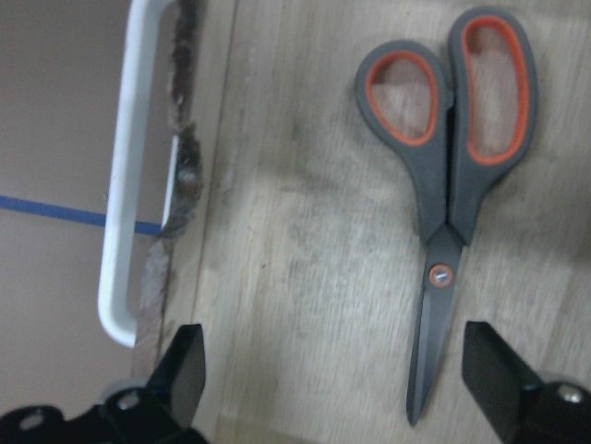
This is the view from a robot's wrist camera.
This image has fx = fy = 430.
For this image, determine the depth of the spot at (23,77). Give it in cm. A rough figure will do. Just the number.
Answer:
30
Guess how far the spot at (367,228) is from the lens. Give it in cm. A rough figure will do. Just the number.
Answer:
21
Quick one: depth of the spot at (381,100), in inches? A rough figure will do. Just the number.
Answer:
8
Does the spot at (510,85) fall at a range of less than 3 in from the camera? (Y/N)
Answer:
N
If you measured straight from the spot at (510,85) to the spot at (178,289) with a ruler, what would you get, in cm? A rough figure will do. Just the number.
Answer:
17
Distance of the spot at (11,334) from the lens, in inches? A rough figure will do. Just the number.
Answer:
13
